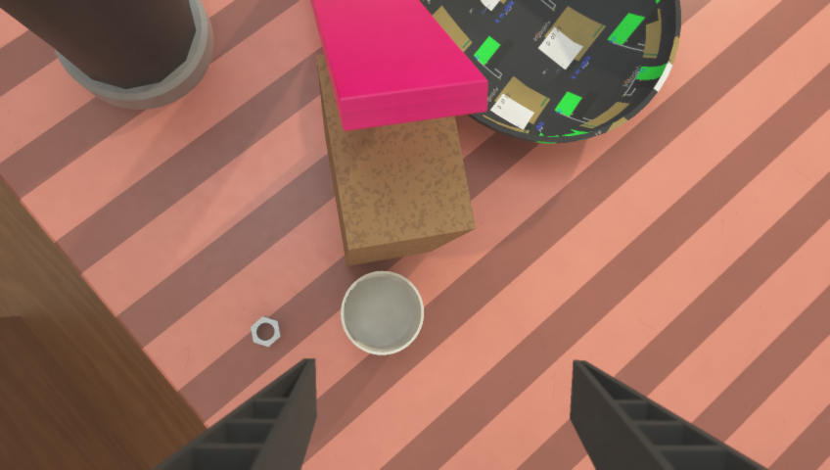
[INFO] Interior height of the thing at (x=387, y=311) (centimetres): 3
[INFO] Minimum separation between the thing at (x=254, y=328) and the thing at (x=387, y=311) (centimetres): 4
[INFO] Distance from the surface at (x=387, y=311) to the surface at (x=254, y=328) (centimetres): 8
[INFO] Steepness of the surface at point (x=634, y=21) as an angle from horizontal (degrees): 43
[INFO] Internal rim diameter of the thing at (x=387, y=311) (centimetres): 4
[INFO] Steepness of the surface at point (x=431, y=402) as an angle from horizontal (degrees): 0
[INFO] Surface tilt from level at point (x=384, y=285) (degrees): 0
